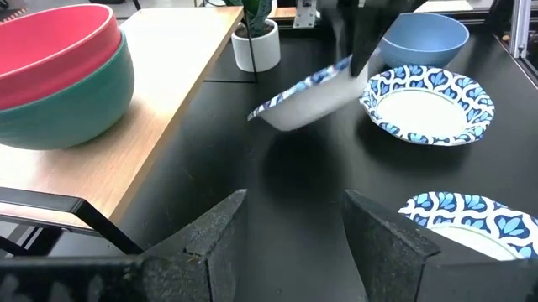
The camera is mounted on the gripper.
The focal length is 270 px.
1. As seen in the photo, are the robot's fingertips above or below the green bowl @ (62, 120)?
Below
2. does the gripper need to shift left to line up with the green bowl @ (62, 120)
Yes
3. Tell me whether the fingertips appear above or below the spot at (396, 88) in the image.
Below
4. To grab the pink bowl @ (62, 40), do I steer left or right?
Left
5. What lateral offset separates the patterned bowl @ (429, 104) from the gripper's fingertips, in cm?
25.1 centimeters to the right
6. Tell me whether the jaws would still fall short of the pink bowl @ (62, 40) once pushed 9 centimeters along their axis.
Yes
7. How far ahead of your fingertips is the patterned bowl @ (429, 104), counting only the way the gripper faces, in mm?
356 millimeters
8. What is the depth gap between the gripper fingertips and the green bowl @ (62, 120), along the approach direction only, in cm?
11.1 centimeters
